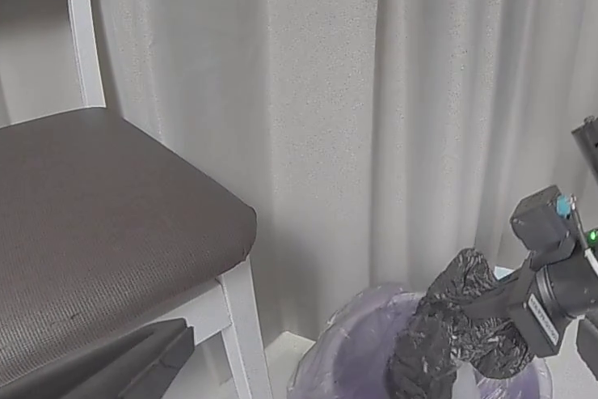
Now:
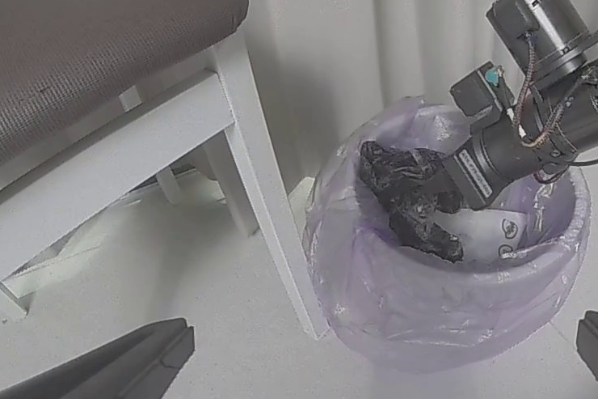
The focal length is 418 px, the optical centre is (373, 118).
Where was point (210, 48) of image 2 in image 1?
[219, 274]
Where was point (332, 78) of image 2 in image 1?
[320, 248]
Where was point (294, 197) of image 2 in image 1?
[268, 349]
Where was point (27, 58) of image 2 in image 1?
[54, 267]
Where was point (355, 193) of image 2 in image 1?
[333, 378]
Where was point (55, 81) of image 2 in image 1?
[83, 302]
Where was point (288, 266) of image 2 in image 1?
out of view
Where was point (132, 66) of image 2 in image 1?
[151, 293]
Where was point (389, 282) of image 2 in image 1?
out of view
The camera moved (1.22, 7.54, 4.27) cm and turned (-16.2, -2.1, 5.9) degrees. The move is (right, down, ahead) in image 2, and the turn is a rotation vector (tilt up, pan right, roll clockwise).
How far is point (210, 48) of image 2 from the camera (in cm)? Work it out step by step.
Match in image 1: (219, 274)
Lens distortion: too large to triangulate
Depth ≈ 23.8 cm
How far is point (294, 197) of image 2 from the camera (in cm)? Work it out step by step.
Match in image 1: (268, 349)
Lens distortion: too large to triangulate
Depth ≈ 68.7 cm
